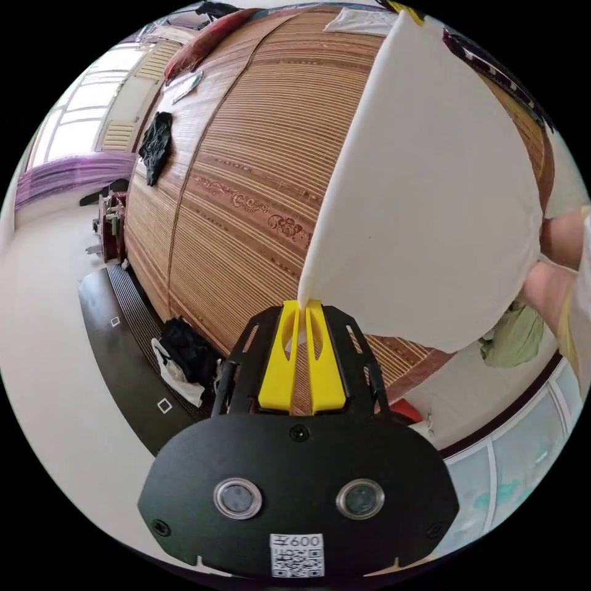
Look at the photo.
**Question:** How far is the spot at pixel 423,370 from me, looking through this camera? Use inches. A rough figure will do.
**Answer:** about 17 in

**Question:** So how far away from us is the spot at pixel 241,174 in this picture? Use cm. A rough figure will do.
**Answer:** about 48 cm

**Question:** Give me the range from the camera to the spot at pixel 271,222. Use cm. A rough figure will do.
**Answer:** about 50 cm

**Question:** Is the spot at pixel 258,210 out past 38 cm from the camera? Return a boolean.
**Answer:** true

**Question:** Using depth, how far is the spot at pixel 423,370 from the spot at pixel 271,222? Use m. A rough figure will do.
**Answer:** about 0.66 m

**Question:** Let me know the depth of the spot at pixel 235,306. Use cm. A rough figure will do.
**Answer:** about 69 cm

